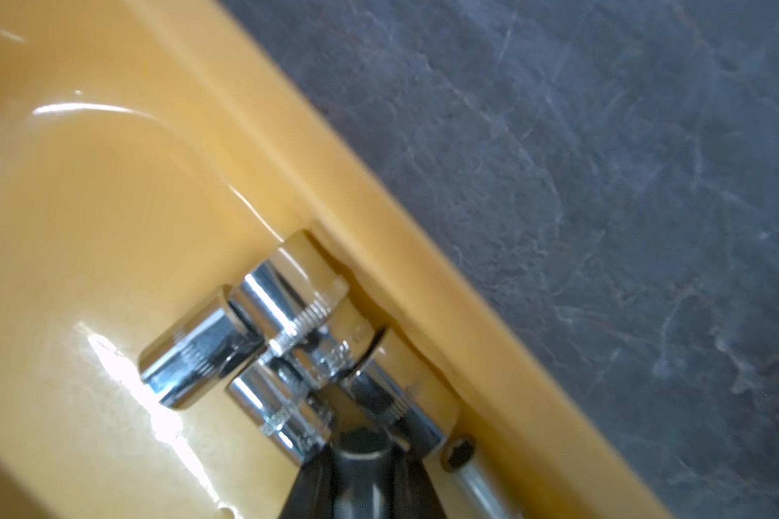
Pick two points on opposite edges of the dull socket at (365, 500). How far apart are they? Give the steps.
True size ≈ 1.3 cm
Edge pixels: (334, 500), (393, 500)
Size in the image = 393 - 334 = 59 px
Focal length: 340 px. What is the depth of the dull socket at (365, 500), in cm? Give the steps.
Depth = focal length · true size / size in the image = 340 · 1.3 / 59 = 7.5 cm
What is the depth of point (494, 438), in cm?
9.9
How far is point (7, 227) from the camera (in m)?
0.09
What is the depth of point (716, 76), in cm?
9.7
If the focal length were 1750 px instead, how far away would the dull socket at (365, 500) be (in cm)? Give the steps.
Depth = focal length · true size / size in the image = 1750 · 1.3 / 59 = 38.6 cm
